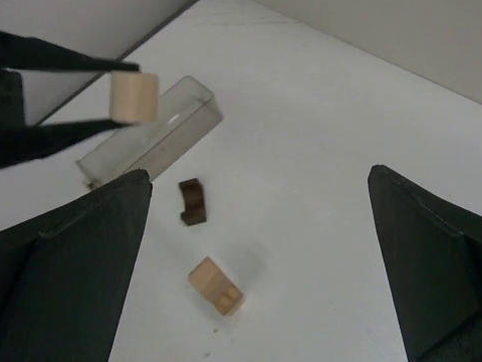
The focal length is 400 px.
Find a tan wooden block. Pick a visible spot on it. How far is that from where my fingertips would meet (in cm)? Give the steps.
Where the fingertips would meet: pixel (259, 175), depth ≈ 14.9 cm
Tan wooden block: pixel (134, 88), depth ≈ 24.7 cm
Ahead = object depth - fingertip depth = 24.7 - 14.9 = 9.8 cm
Right of the fingertips ≈ -8.1 cm
Down from the fingertips ≈ -4.1 cm
Straight-line distance = √(ahead² + right² + down²) = √(9.8² + (-8.1)² + (-4.1)²) = 13.4 cm
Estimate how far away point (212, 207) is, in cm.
58.6
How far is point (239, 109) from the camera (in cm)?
68.8
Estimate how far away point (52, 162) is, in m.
0.698
